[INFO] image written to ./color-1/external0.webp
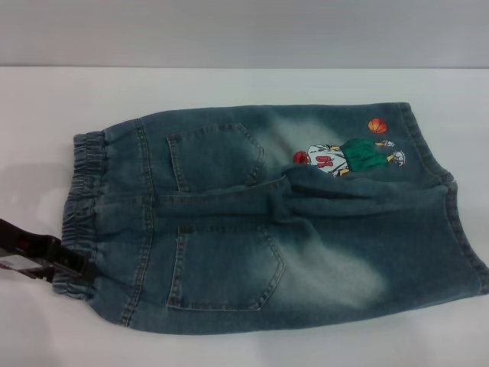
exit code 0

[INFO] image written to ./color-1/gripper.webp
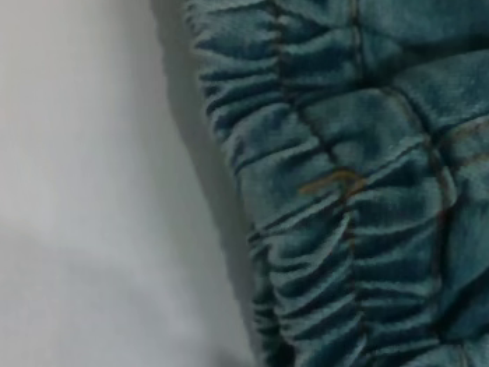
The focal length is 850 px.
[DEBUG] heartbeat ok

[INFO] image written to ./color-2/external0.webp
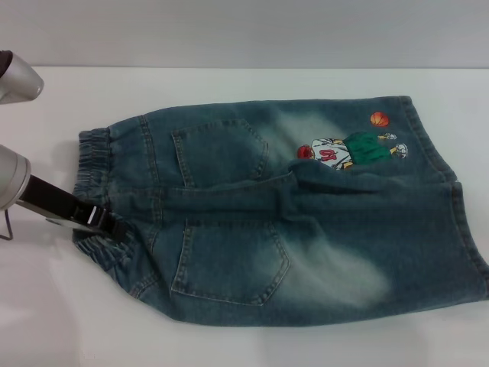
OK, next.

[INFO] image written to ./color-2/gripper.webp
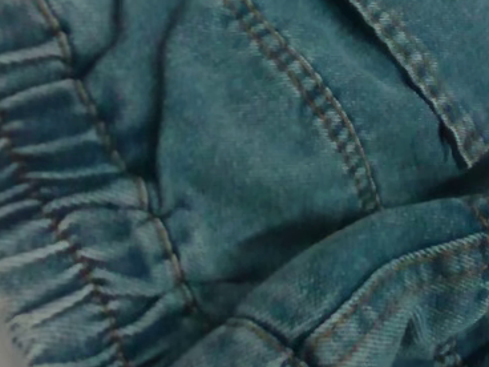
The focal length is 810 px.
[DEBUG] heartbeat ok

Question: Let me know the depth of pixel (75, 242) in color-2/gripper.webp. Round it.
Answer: 19 centimetres

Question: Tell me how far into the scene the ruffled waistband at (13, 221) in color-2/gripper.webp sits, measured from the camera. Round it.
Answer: 19 centimetres

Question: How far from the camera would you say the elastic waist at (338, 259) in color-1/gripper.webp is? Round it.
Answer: 19 centimetres

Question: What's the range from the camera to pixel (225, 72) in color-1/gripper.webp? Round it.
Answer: 19 centimetres

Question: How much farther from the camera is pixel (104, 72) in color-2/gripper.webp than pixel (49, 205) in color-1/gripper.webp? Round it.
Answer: 3 centimetres

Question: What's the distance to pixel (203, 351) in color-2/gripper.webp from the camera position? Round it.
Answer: 19 centimetres

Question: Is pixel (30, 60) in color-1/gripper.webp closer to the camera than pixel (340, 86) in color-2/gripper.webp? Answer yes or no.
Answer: yes

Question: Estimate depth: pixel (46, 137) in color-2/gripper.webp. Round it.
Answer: 20 centimetres

